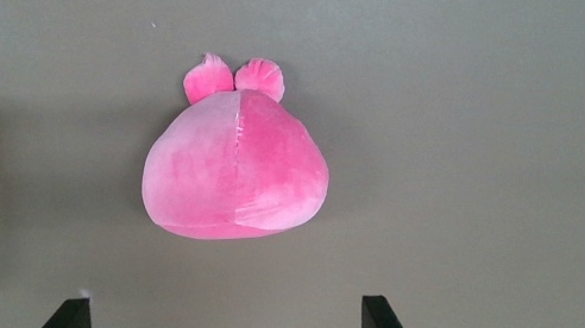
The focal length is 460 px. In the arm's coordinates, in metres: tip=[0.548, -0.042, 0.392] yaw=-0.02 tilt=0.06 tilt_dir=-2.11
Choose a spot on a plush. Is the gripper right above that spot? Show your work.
Plush: pixel (234, 171)
Where the gripper would land: (251, 154)
Offset right in the image ≈ -0.016 m
Offset up in the image ≈ -0.014 m
Image right, in the arm's axes = (cos(yaw), sin(yaw)) = (cos(-0.02), sin(-0.02)) = (1.000, -0.020)
Image up, in the arm's axes = (-sin(yaw), cos(yaw)) = (0.020, 1.000)
Move = offset right × image right + offset up × image up = -0.016 × (1.000, -0.020) + (-0.014) × (0.020, 1.000) = (-0.016, -0.014) m
Target = tip + move = (0.548, -0.042) + (-0.016, -0.014) = (0.532, -0.056) m
Length of the move = √((-0.016)² + (-0.014)²) = 0.021 m
Lined up (within 0.02 m)? 0.021 ≥ 0.02, so no
